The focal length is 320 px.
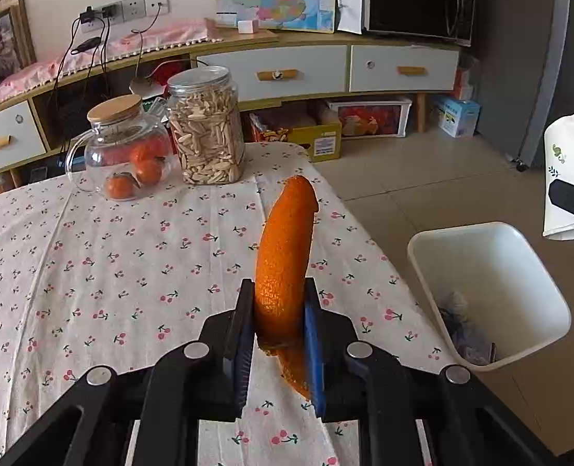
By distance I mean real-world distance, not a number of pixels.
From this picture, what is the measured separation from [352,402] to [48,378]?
31.0 centimetres

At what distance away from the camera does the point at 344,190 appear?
0.939 m

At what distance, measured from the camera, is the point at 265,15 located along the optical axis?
90.7 centimetres

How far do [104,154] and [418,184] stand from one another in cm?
89.3

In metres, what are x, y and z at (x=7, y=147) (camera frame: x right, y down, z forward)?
(-0.941, -0.270, 0.739)

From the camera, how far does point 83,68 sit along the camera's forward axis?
2.392 ft

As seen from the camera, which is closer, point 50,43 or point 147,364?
point 147,364

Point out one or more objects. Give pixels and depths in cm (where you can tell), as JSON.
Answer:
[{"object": "low cabinet", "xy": [285, 70], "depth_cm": 88.7}, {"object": "bin", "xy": [487, 284], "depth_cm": 49.7}, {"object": "cherry-print tablecloth", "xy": [77, 284], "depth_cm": 31.1}, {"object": "glass teapot", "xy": [124, 153]}, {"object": "microwave", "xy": [414, 3], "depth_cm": 76.5}]

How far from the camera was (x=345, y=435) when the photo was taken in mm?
205

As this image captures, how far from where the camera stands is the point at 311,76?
92.0 centimetres

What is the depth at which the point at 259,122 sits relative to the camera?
99.6 centimetres

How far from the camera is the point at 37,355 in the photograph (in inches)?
9.32

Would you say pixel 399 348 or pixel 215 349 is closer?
pixel 215 349

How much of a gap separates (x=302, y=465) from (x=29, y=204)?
1.785 ft

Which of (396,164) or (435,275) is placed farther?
(396,164)

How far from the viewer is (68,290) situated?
0.998ft

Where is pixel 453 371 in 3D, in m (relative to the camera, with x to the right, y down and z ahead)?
(0.042, 0.036, 0.068)
